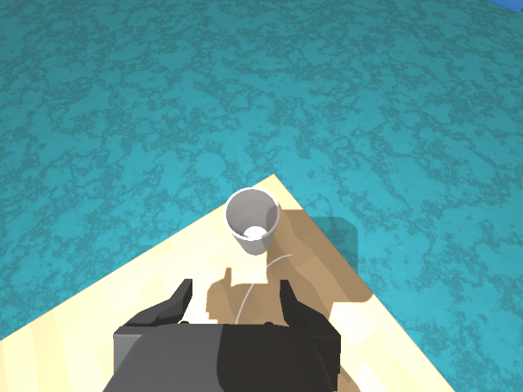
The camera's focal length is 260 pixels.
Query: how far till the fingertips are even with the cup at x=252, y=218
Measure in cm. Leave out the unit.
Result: 23.2
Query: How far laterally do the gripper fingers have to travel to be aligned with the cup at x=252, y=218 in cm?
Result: right: 0.9
